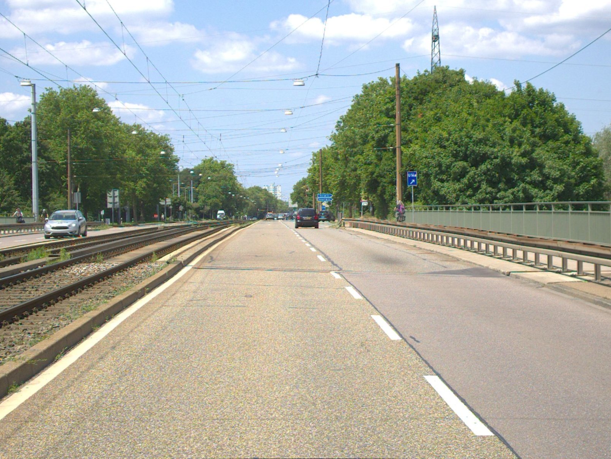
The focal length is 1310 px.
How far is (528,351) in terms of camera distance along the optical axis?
13935 millimetres

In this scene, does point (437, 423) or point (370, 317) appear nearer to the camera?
point (437, 423)

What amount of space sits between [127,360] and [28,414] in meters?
3.15

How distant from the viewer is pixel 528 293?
22.7 m

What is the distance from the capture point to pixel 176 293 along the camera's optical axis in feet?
72.5

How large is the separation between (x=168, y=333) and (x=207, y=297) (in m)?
5.85

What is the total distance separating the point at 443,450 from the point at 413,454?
0.23 meters

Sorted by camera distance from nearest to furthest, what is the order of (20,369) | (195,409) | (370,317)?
(195,409)
(20,369)
(370,317)

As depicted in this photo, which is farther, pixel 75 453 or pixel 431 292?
pixel 431 292

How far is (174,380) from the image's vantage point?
37.6 ft

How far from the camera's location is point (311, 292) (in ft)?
73.3

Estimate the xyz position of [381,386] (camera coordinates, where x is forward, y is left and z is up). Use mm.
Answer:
(11226, -649, -1336)

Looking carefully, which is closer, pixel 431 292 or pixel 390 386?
pixel 390 386

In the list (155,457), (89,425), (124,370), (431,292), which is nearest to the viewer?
(155,457)

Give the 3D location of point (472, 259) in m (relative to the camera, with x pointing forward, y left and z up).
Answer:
(34.11, -4.36, -0.77)

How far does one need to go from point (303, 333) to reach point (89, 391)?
16.1ft

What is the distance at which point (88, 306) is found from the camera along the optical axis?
17.9 meters

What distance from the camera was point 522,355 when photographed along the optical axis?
1356 centimetres

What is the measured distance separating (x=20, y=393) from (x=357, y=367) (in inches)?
135

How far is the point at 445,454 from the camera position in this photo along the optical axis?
8.04 metres

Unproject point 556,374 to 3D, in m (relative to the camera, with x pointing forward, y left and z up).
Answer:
(12.07, -2.31, -1.33)

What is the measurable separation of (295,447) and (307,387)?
8.65 ft

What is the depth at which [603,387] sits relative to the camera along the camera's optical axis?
1133cm
